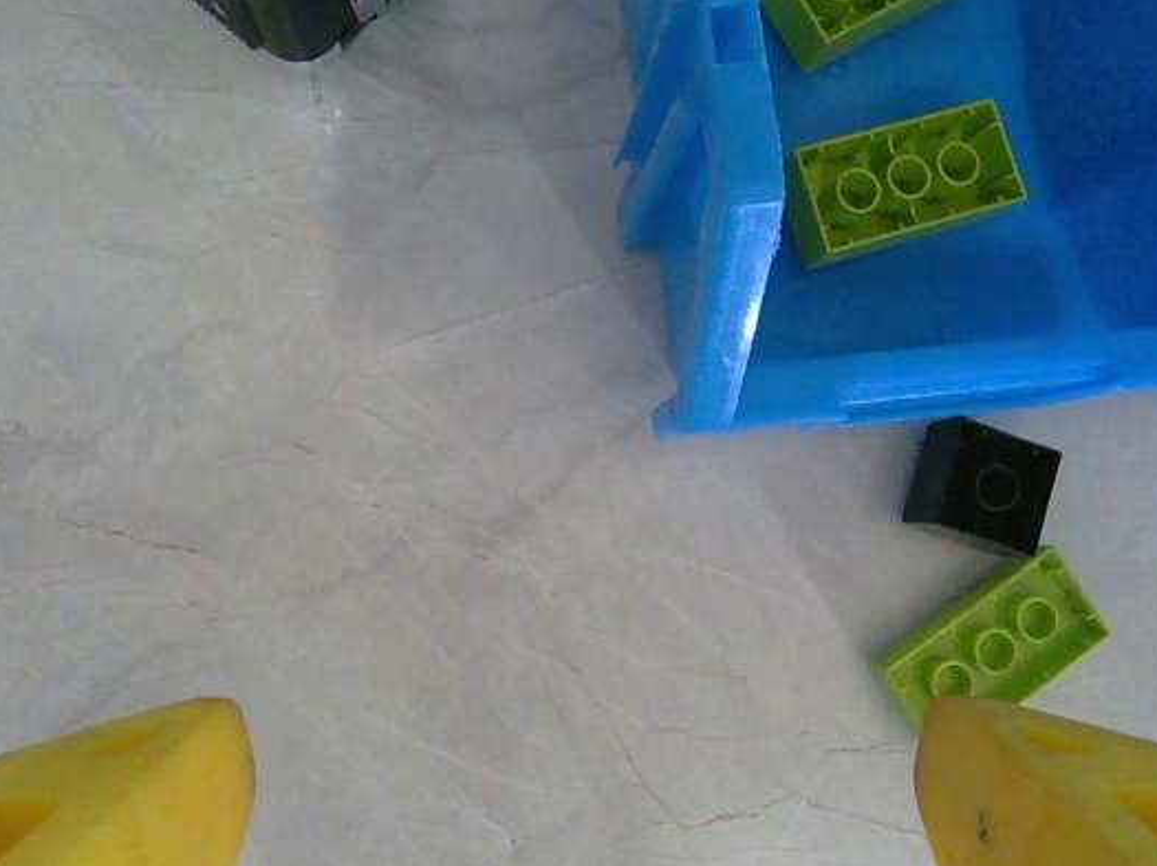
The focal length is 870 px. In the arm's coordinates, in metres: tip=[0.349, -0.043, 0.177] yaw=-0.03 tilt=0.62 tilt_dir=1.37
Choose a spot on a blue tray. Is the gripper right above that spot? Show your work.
Blue tray: pixel (1125, 31)
Going straight down, the gripper lands at: (513, 629)
Offset right in the image ~ 0.165 m
Offset up in the image ~ 0.163 m
Image right, in the arm's axes = (cos(yaw), sin(yaw)) = (cos(-0.03), sin(-0.03)) = (1.000, -0.030)
Image up, in the arm's axes = (-sin(yaw), cos(yaw)) = (0.030, 1.000)
Move = offset right * image right + offset up * image up = 0.165 * (1.000, -0.030) + 0.163 * (0.030, 1.000) = (0.170, 0.158) m
Goal = tip + move = (0.349, -0.043) + (0.170, 0.158) = (0.519, 0.115) m
Distance to move = sqrt(0.170**2 + 0.158**2) = 0.232 m
Lined up (within 0.02 m)? 0.232 >= 0.02, so no
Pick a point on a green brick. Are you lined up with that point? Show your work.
Green brick: pixel (1025, 624)
Going straight down, the gripper lands at: (513, 629)
Offset right in the image ~ 0.151 m
Offset up in the image ~ 0.000 m
Image right, in the arm's axes = (cos(yaw), sin(yaw)) = (cos(-0.03), sin(-0.03)) = (1.000, -0.030)
Image up, in the arm's axes = (-sin(yaw), cos(yaw)) = (0.030, 1.000)
Move = offset right * image right + offset up * image up = 0.151 * (1.000, -0.030) + 0.000 * (0.030, 1.000) = (0.151, -0.005) m
Goal = tip + move = (0.349, -0.043) + (0.151, -0.005) = (0.500, -0.048) m
Distance to move = sqrt(0.151**2 + (-0.005)**2) = 0.151 m
Lined up (within 0.02 m)? 0.151 >= 0.02, so no
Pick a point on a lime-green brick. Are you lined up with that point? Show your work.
Lime-green brick: pixel (869, 190)
Going straight down, the gripper lands at: (513, 629)
Offset right in the image ~ 0.100 m
Offset up in the image ~ 0.125 m
Image right, in the arm's axes = (cos(yaw), sin(yaw)) = (cos(-0.03), sin(-0.03)) = (1.000, -0.030)
Image up, in the arm's axes = (-sin(yaw), cos(yaw)) = (0.030, 1.000)
Move = offset right * image right + offset up * image up = 0.100 * (1.000, -0.030) + 0.125 * (0.030, 1.000) = (0.104, 0.122) m
Goal = tip + move = (0.349, -0.043) + (0.104, 0.122) = (0.453, 0.079) m
Distance to move = sqrt(0.104**2 + 0.122**2) = 0.160 m
Lined up (within 0.02 m)? 0.160 >= 0.02, so no
